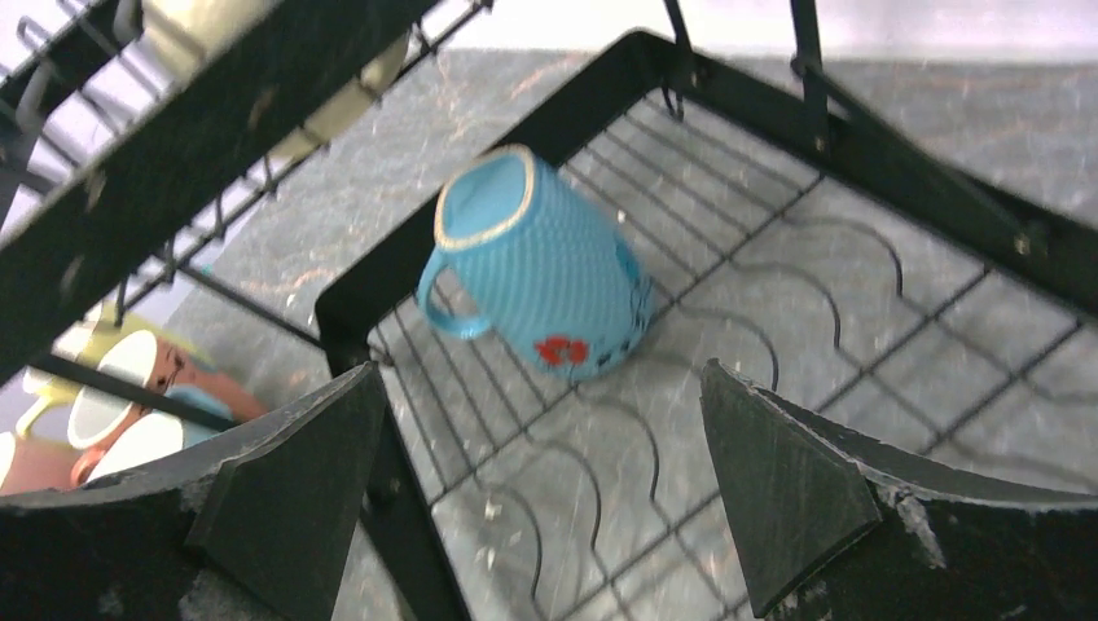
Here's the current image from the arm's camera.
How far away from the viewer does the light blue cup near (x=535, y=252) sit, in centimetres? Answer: 23.7
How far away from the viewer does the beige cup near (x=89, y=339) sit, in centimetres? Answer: 41.0
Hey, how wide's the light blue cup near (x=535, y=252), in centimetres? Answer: 8.5
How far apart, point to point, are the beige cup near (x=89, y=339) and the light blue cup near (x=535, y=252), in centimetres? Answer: 37.8
